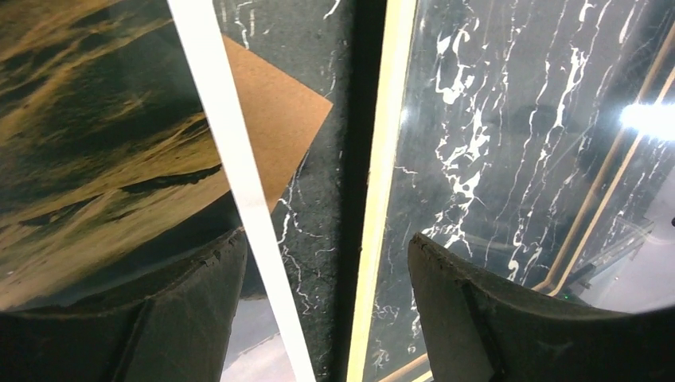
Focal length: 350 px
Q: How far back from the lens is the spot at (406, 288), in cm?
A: Approximately 27.6 cm.
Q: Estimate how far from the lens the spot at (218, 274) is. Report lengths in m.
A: Approximately 0.111 m.
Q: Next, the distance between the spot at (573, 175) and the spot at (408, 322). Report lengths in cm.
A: Approximately 22.4 cm.
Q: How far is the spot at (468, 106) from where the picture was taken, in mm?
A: Approximately 210 mm.
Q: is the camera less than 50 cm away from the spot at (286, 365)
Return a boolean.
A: True
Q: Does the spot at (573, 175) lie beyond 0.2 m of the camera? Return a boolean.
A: True
